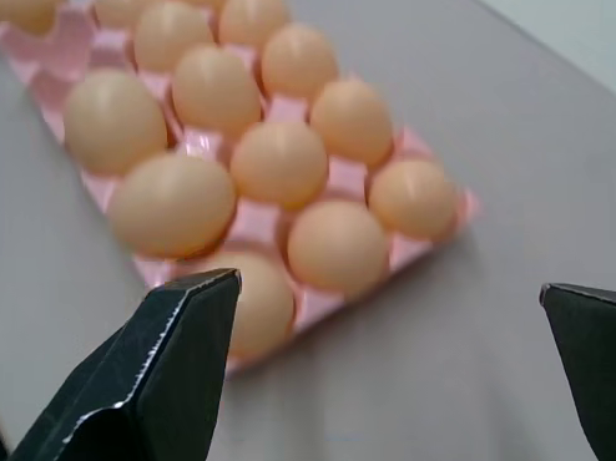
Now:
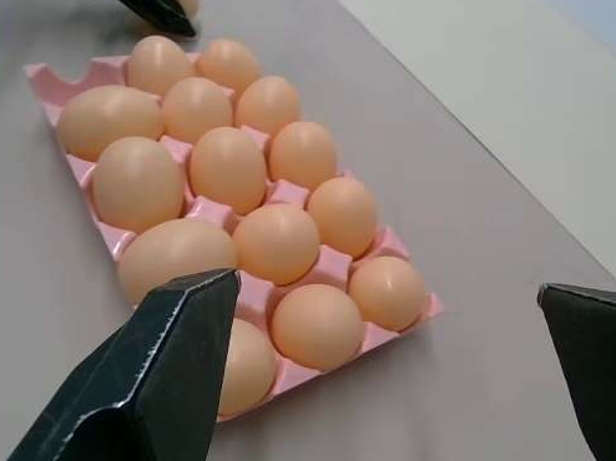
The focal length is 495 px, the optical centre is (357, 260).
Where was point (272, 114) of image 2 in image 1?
[257, 25]
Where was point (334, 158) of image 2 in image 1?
[334, 61]
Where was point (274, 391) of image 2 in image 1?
[296, 328]
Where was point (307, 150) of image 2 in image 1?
[299, 57]
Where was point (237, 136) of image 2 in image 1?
[219, 60]
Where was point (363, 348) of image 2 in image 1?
[391, 267]
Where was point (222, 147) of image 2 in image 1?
[204, 74]
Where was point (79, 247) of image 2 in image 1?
[80, 209]
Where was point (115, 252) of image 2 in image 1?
[102, 206]
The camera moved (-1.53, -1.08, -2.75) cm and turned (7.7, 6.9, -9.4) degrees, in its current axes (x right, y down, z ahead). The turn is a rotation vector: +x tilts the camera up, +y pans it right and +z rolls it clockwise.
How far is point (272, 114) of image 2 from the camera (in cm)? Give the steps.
In image 1: (257, 25)
Lens distortion: small
With the camera's turn undone = (257, 25) rotated by (-7.7, -6.9, 9.4) degrees = (235, 80)
Parallax in x = 235 - 272 = -37 px
Pixels from centre = 235 - 357 = -122 px
Depth = (focal length · move right - pixels from centre · move ahead) / parallax = (495 · (-1.53) - (-122) · (-2.75)) / (-37) = (-757.35 - 335.5) / (-37) = -1092.85 / (-37) = 29.5 cm
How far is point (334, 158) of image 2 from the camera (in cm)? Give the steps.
In image 1: (334, 61)
Lens distortion: small
With the camera's turn undone = (334, 61) rotated by (-7.7, -6.9, 9.4) degrees = (303, 127)
Parallax in x = 303 - 334 = -31 px
Pixels from centre = 303 - 357 = -54 px
Depth = (focal length · move right - pixels from centre · move ahead) / parallax = (495 · (-1.53) - (-54) · (-2.75)) / (-31) = (-757.35 - 148.5) / (-31) = -905.85 / (-31) = 29.2 cm
